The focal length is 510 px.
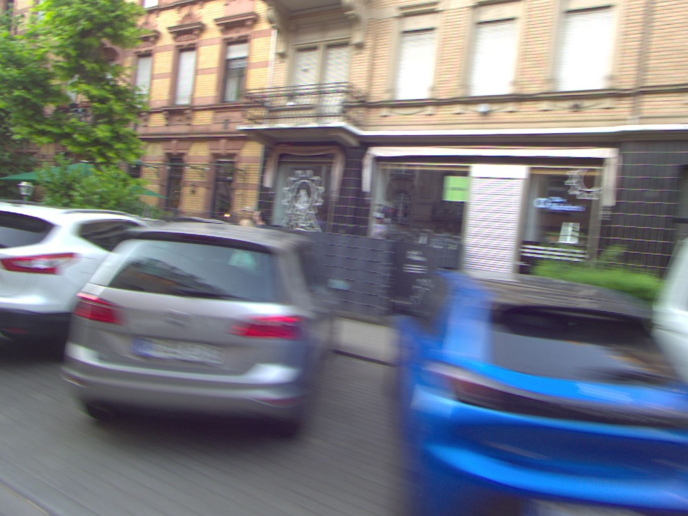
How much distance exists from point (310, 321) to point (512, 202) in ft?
29.1

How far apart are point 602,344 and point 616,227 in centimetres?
897

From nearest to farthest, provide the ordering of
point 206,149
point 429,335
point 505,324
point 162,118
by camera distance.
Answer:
point 505,324, point 429,335, point 206,149, point 162,118

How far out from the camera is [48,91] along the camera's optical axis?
14.7 m

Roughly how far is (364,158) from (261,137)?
3321 millimetres

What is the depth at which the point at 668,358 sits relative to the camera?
8.15 feet

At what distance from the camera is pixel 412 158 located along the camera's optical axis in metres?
13.2

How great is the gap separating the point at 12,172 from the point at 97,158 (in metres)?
6.62

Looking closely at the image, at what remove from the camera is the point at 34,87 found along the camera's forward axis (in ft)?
47.7

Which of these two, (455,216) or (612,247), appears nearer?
(612,247)

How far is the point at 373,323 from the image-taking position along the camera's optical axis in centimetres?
967

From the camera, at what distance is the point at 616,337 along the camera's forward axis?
2.63 metres

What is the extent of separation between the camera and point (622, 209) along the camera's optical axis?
10284 millimetres

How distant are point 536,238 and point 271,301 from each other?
10.4 meters

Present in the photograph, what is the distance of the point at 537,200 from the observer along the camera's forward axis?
39.9 feet

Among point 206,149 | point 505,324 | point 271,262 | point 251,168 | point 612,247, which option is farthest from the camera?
point 206,149

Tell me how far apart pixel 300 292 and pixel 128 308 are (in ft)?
3.94

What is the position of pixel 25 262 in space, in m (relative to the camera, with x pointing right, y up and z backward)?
(-2.97, -0.04, -4.99)

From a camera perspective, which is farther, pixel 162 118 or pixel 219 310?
pixel 162 118

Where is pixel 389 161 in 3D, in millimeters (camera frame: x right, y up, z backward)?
(1232, 2463, -13555)

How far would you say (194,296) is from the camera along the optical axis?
352cm

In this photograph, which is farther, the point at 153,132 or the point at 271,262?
the point at 153,132

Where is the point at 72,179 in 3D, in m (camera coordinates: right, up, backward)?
(-7.16, 1.99, -14.06)
